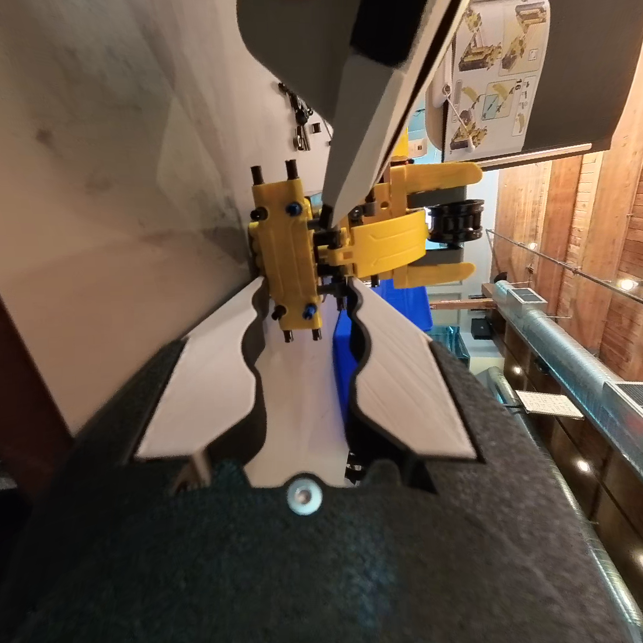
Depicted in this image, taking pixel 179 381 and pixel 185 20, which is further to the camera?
pixel 185 20

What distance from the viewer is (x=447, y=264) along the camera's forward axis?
0.591 feet

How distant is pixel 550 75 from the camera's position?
0.413 metres

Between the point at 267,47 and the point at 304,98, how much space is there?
18mm

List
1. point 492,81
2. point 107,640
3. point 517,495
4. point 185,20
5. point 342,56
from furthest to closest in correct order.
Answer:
1. point 492,81
2. point 185,20
3. point 342,56
4. point 517,495
5. point 107,640

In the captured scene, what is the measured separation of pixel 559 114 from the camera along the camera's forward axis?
1.451 feet

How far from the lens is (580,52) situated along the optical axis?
407mm

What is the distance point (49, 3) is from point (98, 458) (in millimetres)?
99

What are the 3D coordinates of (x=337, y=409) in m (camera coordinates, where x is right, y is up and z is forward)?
(0.017, -0.101, 0.350)

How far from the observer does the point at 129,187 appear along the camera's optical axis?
8.0cm

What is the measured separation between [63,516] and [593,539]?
18.708ft

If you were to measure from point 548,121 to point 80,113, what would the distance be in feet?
1.974

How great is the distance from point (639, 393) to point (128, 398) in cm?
379.9

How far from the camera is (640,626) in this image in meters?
3.203

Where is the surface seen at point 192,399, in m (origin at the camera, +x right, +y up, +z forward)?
(-0.033, -0.019, 0.074)

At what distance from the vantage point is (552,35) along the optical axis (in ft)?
1.284

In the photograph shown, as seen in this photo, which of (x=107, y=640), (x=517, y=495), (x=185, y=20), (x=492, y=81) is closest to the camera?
(x=107, y=640)

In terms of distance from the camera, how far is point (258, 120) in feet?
0.519

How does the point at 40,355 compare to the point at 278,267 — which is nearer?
the point at 40,355

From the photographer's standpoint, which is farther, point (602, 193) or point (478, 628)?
point (602, 193)

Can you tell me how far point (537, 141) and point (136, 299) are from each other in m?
0.600

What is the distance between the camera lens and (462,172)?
155mm

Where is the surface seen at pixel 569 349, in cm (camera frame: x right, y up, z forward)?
(284.9, -31.2, 356.0)
